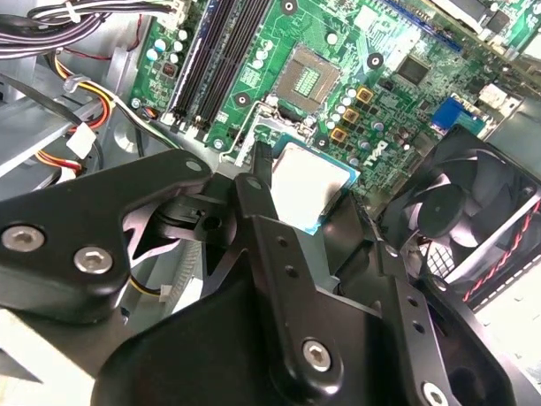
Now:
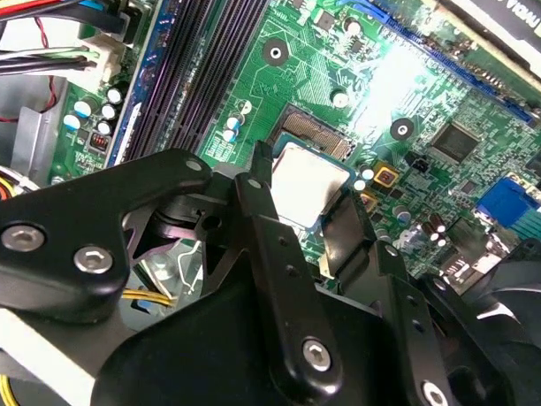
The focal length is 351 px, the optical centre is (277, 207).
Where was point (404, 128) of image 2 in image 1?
[376, 60]
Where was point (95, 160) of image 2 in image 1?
[163, 86]
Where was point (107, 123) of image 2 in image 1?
[176, 55]
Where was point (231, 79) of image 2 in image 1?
[259, 24]
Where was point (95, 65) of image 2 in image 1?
[176, 11]
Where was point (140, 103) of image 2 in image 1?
[200, 40]
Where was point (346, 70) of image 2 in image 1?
[335, 18]
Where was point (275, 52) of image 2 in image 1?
[288, 6]
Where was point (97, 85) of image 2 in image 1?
[175, 26]
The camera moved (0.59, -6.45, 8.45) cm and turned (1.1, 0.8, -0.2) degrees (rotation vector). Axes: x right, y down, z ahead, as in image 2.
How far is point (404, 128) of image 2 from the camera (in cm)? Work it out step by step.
Match in image 1: (376, 60)
Lens distortion: small
Without the rotation = (376, 60) rotated by (-1.1, -0.8, 0.2) degrees = (370, 69)
Disparity in y = 69 - 128 = -59 px
Pixels from centre = 69 - 207 = -138 px
Depth = (focal length × move down - pixels from centre × move ahead) / disparity = (351 × (-6.45) - (-138) × 8.45) / (-59) = (-2263.95 - (-1166.1)) / (-59) = -1097.85 / (-59) = 18.6 cm
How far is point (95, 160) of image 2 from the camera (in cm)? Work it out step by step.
Match in image 1: (163, 86)
Lens distortion: small
Without the rotation = (163, 86) rotated by (-1.1, -0.8, 0.2) degrees = (159, 93)
Disparity in y = 93 - 160 = -67 px
Pixels from centre = 93 - 207 = -114 px
Depth = (focal length × move down - pixels from centre × move ahead) / disparity = (351 × (-6.45) - (-114) × 8.45) / (-67) = (-2263.95 - (-963.3)) / (-67) = -1300.65 / (-67) = 19.4 cm
